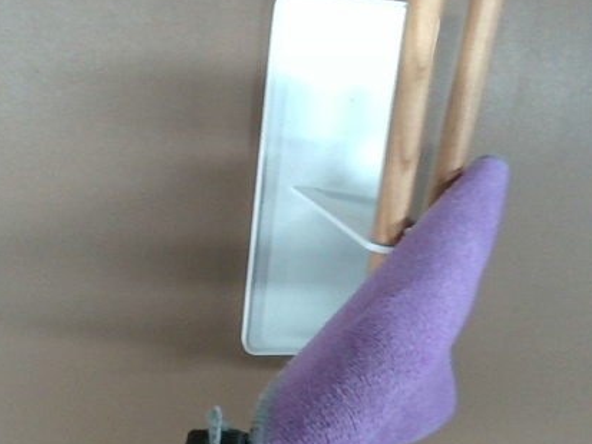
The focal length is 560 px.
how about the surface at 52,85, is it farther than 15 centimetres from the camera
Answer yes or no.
Yes
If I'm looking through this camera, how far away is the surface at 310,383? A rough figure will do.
Approx. 17 centimetres
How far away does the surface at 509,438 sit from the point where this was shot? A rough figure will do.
Approx. 49 centimetres
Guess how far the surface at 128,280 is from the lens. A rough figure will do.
Approx. 36 centimetres
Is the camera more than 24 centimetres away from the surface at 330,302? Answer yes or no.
Yes
